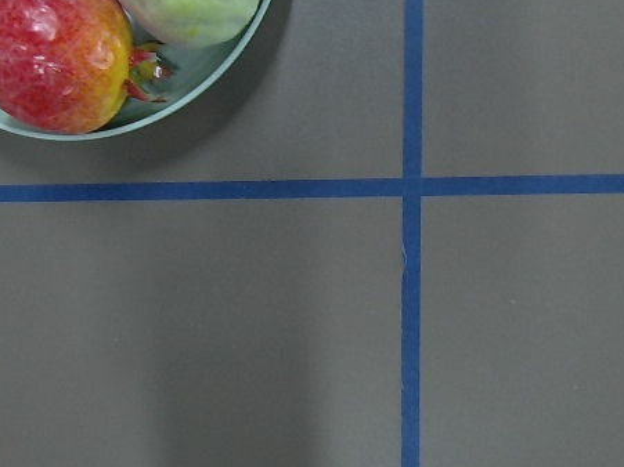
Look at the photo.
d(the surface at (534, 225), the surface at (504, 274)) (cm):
3.1
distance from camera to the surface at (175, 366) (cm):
35.9
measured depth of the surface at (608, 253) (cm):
34.3
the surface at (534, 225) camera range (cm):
34.7
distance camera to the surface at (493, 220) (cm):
34.9
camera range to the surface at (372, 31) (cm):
35.8
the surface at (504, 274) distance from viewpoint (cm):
34.7
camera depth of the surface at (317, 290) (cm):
35.5
